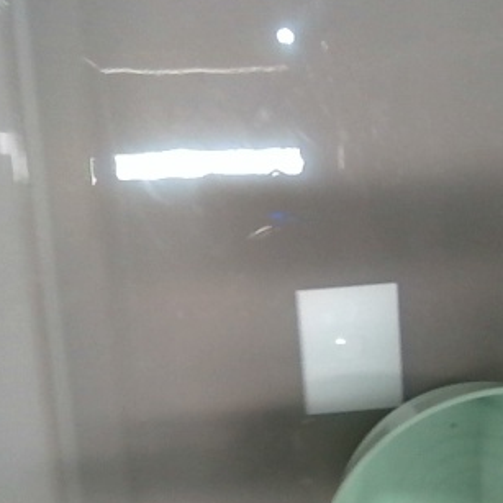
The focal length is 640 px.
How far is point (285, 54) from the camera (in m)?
0.212
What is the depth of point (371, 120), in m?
0.217
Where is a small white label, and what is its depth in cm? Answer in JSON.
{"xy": [351, 346], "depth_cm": 23.1}
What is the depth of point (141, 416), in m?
0.234
